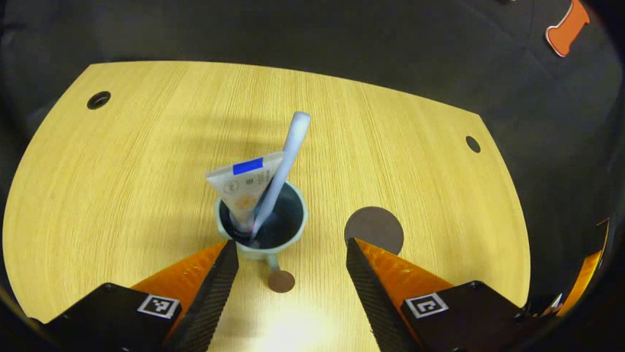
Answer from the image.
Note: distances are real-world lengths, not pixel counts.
* **range the spot at (183, 2) to the spot at (217, 58):** 6.3 inches
* **the spot at (219, 26) or the spot at (217, 58) in front:** the spot at (219, 26)
* **the spot at (183, 2) depth from viewpoint:** 9.5 inches
* **viewer distance to the spot at (358, 1):** 10.6 inches
